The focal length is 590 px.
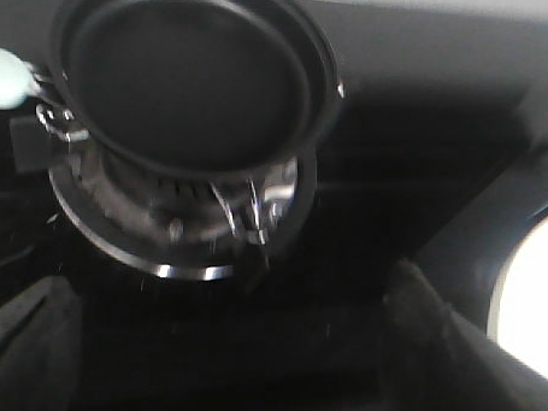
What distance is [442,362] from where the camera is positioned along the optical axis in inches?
3.69

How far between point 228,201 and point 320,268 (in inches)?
3.74

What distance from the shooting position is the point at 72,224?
353mm

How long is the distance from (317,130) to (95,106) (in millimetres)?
127

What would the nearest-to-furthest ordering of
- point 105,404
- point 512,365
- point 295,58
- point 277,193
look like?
point 512,365
point 105,404
point 295,58
point 277,193

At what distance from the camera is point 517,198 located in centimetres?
47.3

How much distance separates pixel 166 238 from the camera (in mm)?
357

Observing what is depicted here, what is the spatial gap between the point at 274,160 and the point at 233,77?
0.068 meters

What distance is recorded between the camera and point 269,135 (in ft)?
1.145

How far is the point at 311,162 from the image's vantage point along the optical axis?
42.2 centimetres

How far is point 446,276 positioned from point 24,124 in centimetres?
29.1

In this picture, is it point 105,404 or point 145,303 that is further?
point 145,303

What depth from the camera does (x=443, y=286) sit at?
415 millimetres

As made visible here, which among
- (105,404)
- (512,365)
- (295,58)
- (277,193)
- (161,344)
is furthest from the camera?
(277,193)

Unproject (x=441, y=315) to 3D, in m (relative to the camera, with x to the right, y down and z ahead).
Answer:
(0.027, 0.018, 0.098)

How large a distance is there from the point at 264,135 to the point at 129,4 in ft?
0.365

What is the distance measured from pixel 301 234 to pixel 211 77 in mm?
121

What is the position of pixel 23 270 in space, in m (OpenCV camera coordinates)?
(-0.142, 0.037, 0.331)

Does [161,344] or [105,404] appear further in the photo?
[161,344]

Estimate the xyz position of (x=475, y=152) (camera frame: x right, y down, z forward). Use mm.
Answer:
(161, -43, 483)

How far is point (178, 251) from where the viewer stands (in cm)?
35.7

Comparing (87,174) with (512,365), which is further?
(87,174)

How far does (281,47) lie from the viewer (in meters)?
0.376
